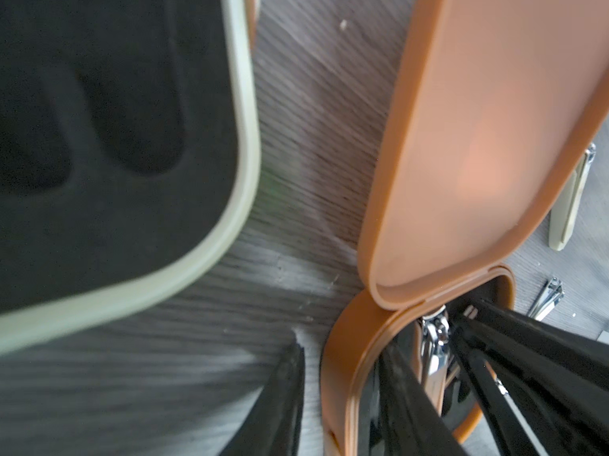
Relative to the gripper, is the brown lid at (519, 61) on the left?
No.
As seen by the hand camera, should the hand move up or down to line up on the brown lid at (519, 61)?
Up.
